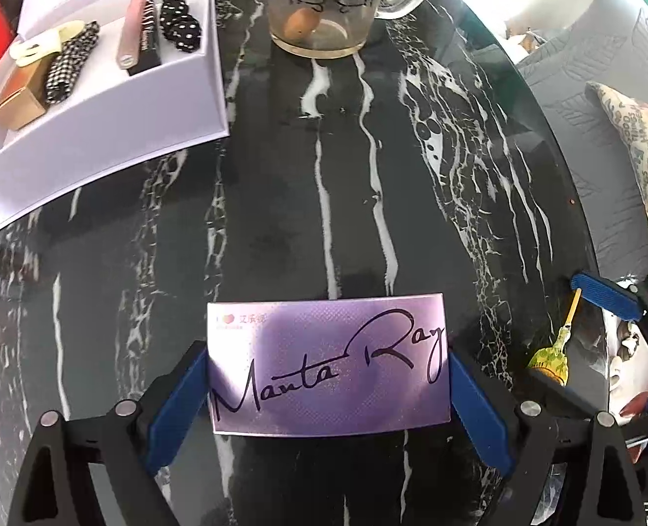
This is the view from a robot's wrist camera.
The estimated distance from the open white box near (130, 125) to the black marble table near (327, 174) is 4.2 inches.
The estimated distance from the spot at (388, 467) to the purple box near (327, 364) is 2.8 inches.
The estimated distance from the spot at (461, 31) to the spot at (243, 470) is 15.3 inches.
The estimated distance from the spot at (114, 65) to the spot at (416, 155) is 9.5 inches.
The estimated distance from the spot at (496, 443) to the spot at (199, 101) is 7.0 inches.
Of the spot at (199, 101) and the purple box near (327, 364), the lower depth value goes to the purple box near (327, 364).
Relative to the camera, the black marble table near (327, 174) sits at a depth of 6.0 inches.
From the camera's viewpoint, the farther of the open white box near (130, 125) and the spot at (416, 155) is the spot at (416, 155).
